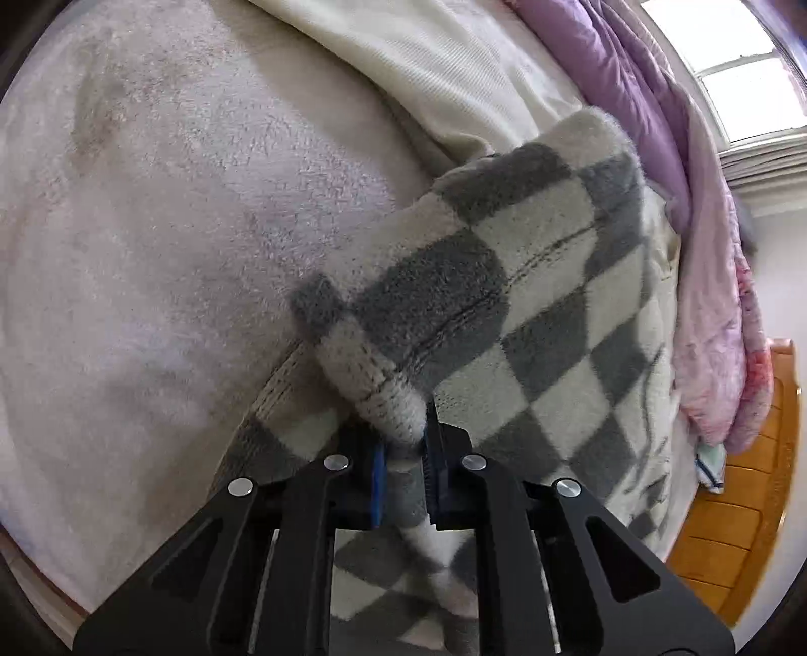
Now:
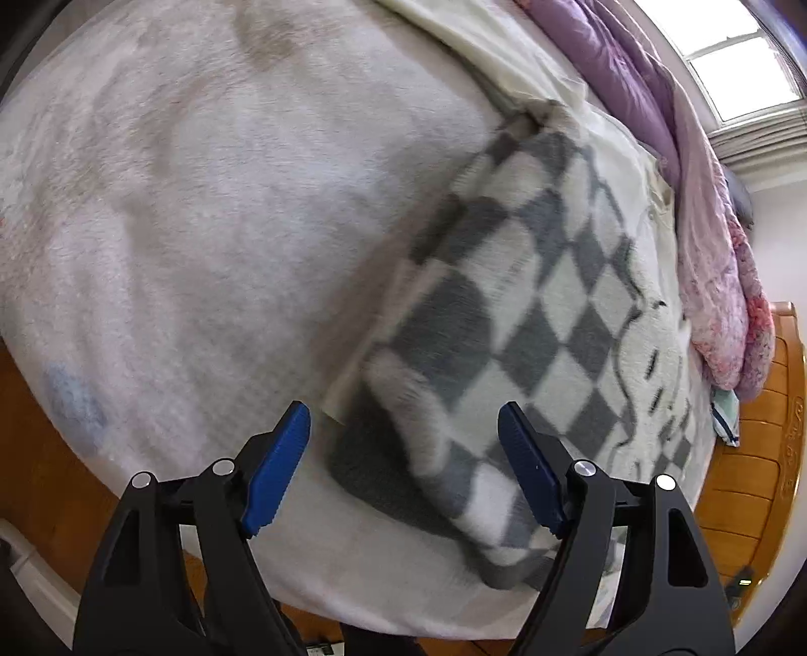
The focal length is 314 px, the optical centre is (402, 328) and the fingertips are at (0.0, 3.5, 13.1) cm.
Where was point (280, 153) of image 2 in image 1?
[83, 313]
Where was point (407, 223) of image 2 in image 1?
[232, 400]
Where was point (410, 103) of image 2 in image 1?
[250, 190]
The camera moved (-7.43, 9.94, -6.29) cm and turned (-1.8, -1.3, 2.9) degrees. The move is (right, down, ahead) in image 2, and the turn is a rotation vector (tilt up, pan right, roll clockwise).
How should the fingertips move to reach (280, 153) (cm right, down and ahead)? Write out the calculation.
Match in image 1: (83, 313)
Lens distortion: too large to triangulate
Estimated depth ≈ 15.4 cm
Right of the camera ≈ -7.2 cm
Down from the camera ≈ -10.3 cm
From the fingertips = (right, down, depth) - fingertips = (-7.2, -10.3, 15.4) - (0.0, 3.5, 13.1) = (-7.2, -13.8, 2.3) cm
Between the fingers? no
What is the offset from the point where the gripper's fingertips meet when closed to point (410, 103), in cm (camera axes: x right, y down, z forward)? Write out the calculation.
Match in image 1: (250, 190)
Lens distortion: too large to triangulate
Estimated depth ≈ 18.7 cm
Right of the camera ≈ 0.6 cm
Down from the camera ≈ -16.5 cm
From the fingertips = (right, down, depth) - fingertips = (0.6, -16.5, 18.7) - (0.0, 3.5, 13.1) = (0.6, -20.0, 5.6) cm
Between the fingers? no
